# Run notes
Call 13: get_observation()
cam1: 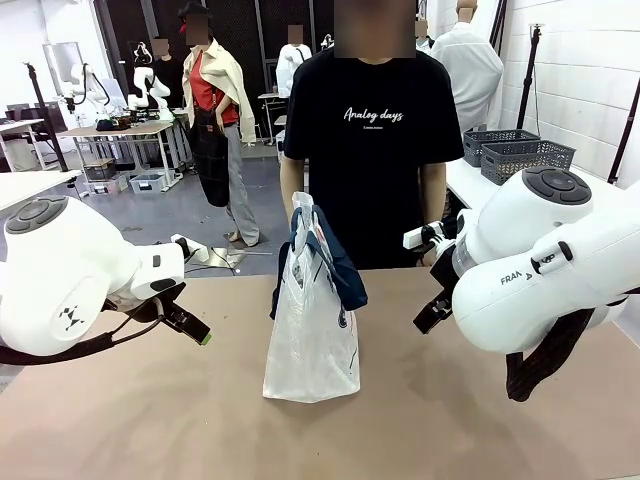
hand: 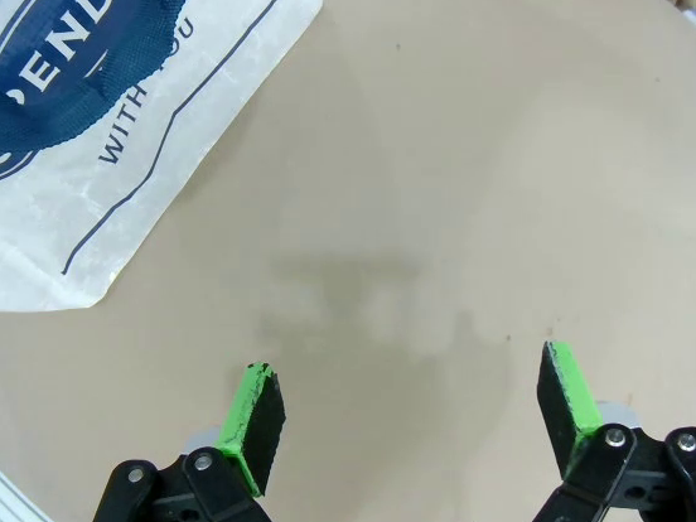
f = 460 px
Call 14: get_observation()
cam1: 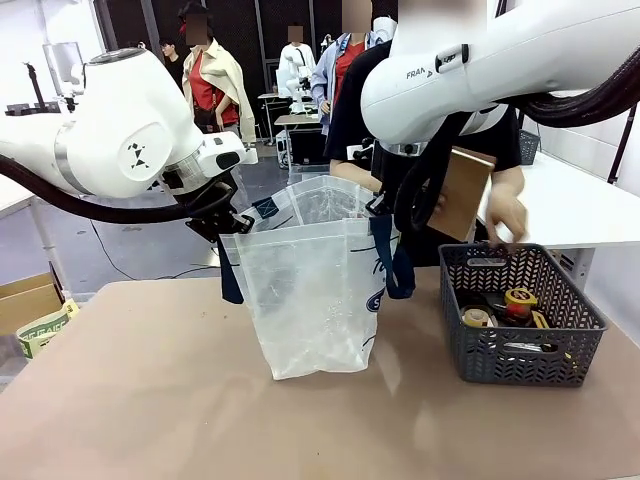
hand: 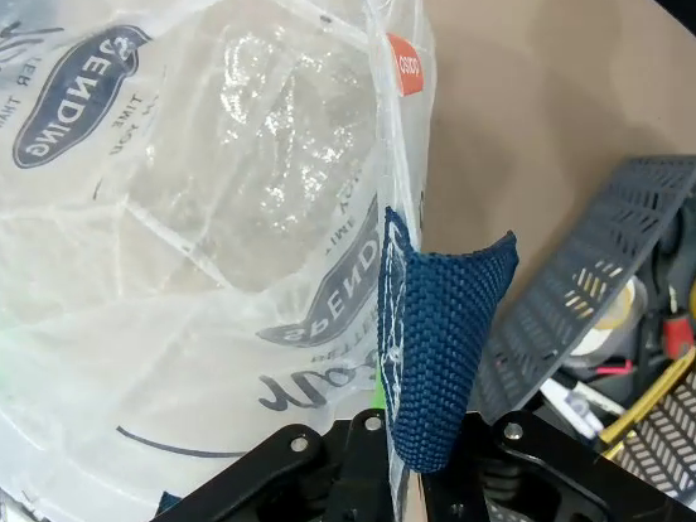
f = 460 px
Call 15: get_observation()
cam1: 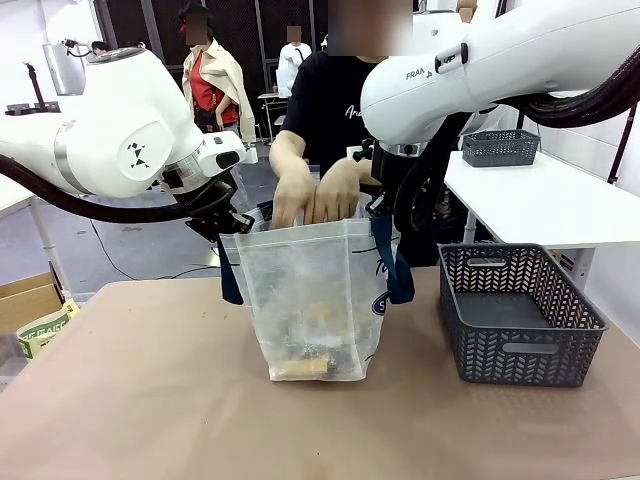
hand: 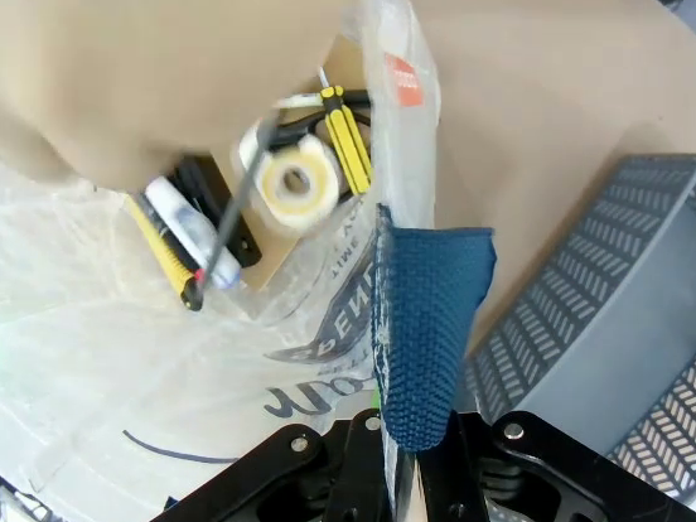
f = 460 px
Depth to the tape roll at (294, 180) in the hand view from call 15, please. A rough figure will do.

348 millimetres.

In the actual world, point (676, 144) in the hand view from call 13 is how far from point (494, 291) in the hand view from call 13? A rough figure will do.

189 millimetres.

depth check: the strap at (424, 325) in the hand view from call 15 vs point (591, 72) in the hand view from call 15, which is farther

Point (591, 72) in the hand view from call 15.

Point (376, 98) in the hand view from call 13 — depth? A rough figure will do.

260 millimetres.

